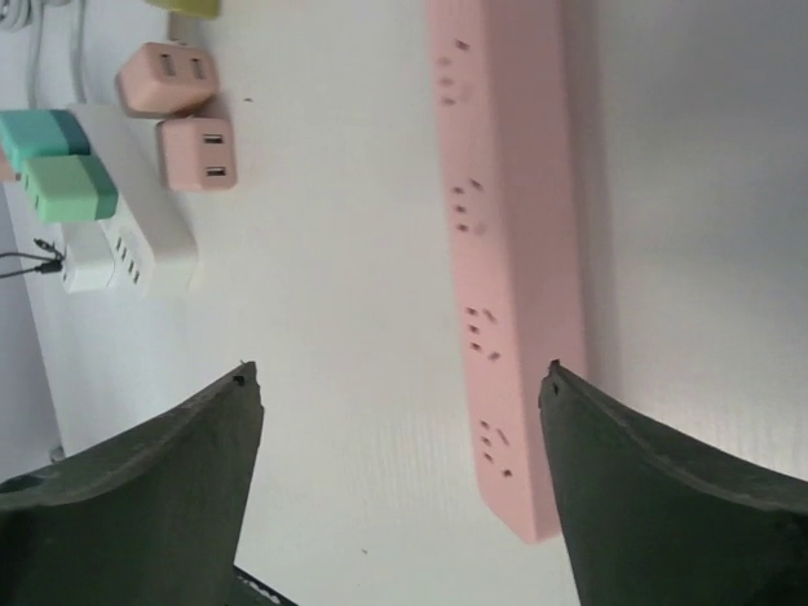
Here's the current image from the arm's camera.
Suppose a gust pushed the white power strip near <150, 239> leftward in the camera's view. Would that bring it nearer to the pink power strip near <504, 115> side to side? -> no
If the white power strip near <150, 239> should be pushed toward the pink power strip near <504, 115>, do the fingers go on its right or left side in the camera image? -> left
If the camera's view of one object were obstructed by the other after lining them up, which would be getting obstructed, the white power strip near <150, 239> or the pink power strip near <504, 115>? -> the white power strip
